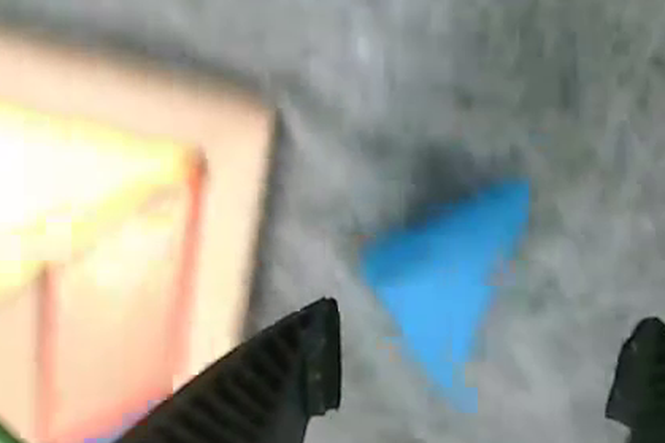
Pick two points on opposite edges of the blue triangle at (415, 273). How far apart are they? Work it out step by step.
Physical size: about 2.7 cm
Opposite edges: (364, 259), (490, 295)
Size in pixels = sqrt((490 - 364)^2 + (295 - 259)^2) = 131 px
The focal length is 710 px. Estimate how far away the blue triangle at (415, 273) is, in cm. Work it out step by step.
Distance = focal length * physical size / size in pixels = 710 * 2.7 / 131 = 14.6 cm
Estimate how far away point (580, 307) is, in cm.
14.7
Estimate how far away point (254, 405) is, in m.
0.099
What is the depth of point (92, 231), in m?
0.133
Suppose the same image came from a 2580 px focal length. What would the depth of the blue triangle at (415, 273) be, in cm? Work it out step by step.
Distance = focal length * physical size / size in pixels = 2580 * 2.7 / 131 = 53.2 cm
